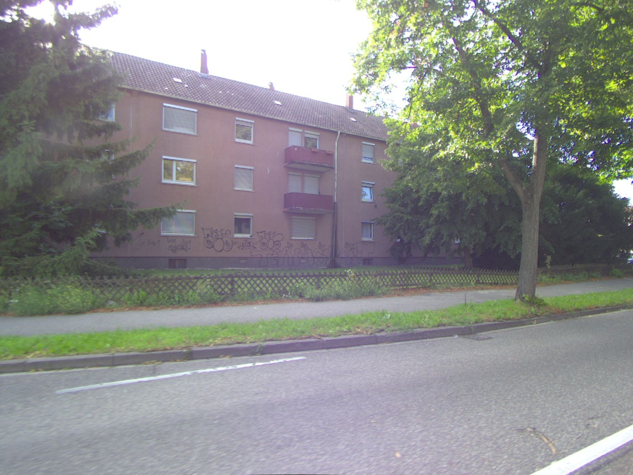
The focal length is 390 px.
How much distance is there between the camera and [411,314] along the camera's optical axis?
25.4 ft

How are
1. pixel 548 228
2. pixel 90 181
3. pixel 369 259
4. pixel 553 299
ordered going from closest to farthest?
pixel 553 299 < pixel 90 181 < pixel 548 228 < pixel 369 259

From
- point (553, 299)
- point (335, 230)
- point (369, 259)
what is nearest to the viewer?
point (553, 299)

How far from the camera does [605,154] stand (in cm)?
2028

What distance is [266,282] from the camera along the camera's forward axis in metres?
12.4

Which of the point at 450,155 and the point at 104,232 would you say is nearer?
the point at 450,155

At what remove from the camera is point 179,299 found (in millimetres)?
9075

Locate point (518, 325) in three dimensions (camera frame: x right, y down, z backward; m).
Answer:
(4.04, 1.69, -7.99)

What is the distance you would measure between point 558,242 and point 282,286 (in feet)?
59.3

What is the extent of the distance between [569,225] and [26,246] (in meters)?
25.0

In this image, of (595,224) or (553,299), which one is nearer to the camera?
(553,299)

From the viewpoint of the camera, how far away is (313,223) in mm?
26172

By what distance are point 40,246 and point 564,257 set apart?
2466cm

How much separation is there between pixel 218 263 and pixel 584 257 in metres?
21.1

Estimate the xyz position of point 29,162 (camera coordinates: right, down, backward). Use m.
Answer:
(-6.84, -1.71, -8.95)

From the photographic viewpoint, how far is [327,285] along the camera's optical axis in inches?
433

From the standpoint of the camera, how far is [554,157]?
20223 mm

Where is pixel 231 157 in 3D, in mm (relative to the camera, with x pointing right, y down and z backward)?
(-5076, -4569, -22947)

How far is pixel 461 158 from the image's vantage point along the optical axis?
9.27 m

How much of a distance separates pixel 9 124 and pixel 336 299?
926 centimetres

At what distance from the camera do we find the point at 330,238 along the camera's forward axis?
2691cm

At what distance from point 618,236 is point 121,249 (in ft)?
92.2

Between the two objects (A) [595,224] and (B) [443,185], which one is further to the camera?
(A) [595,224]
